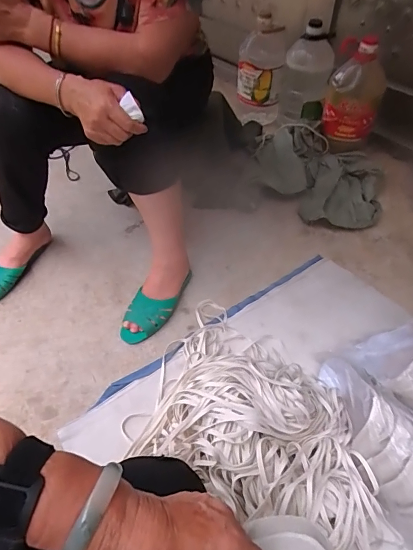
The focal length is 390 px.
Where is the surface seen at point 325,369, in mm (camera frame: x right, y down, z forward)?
(237, 188, 770)

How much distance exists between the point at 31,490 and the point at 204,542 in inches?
4.47

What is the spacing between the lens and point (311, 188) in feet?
3.717

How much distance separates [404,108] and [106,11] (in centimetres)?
98.5

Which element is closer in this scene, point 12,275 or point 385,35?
point 12,275

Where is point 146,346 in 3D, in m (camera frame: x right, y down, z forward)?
(-0.135, 0.160, 0.872)

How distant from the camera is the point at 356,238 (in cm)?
104.5

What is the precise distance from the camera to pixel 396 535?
61.3 cm

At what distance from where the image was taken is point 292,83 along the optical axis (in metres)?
1.311

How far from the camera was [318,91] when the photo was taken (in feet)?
4.321

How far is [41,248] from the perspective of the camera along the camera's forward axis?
3.509ft

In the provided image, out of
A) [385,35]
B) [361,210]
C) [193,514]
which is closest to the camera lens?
[193,514]

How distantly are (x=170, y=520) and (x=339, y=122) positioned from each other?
46.82 inches

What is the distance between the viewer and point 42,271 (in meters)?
1.027

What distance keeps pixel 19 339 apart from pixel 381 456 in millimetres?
767

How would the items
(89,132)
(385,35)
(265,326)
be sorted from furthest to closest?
1. (385,35)
2. (265,326)
3. (89,132)

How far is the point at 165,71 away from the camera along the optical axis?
2.340 ft

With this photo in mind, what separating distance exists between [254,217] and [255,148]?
270 mm

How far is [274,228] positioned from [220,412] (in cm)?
57.2

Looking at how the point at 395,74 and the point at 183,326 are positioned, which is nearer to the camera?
the point at 183,326

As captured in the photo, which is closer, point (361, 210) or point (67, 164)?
point (361, 210)

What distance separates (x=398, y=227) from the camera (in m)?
1.080

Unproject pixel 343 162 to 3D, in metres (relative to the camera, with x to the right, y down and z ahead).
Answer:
(0.430, -0.354, 1.215)
